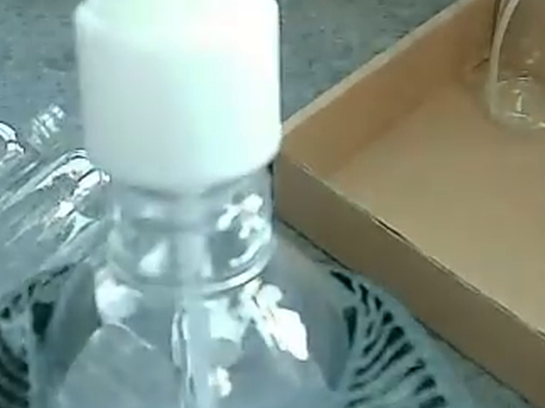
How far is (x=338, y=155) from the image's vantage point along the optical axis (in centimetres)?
32.2

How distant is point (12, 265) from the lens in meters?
0.300

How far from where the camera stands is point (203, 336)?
103mm

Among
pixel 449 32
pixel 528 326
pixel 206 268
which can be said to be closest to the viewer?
pixel 206 268

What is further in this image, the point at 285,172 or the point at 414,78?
the point at 414,78

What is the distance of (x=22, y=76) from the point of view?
382 millimetres

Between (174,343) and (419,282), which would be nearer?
(174,343)

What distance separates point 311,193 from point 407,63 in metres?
0.086

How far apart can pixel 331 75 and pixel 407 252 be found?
0.144 metres

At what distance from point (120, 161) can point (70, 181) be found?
25.3cm

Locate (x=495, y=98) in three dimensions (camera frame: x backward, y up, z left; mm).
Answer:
(-356, 49, -103)

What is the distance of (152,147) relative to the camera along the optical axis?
0.286 feet

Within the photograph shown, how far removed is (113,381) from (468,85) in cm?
29.6

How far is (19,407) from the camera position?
0.092m

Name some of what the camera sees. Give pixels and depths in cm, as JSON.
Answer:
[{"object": "held bottle", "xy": [179, 407], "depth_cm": 10.4}]

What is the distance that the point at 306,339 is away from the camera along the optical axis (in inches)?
4.23

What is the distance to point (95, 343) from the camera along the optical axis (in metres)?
0.104

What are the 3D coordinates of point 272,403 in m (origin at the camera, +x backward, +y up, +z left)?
(-0.106, -0.027, 0.000)
